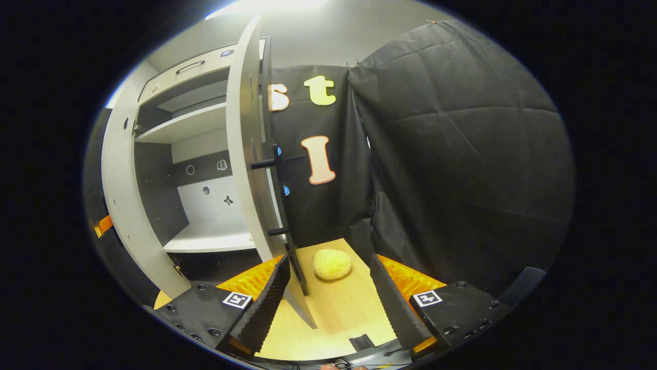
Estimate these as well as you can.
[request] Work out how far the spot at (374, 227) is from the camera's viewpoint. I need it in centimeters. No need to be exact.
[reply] 104
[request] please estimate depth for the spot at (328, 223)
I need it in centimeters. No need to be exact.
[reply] 104
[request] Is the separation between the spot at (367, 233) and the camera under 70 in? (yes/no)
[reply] Yes.
